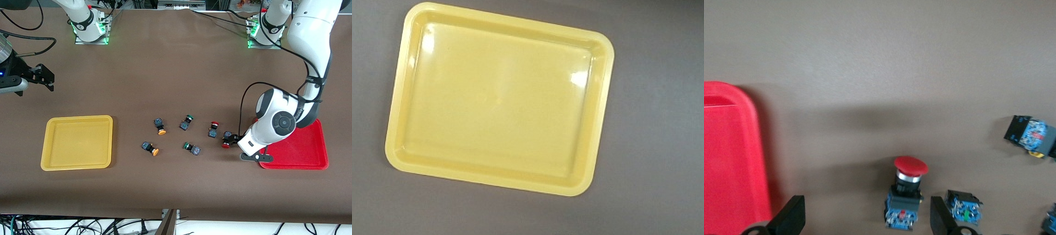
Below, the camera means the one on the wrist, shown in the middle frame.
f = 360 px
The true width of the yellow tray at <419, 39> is 34 centimetres.
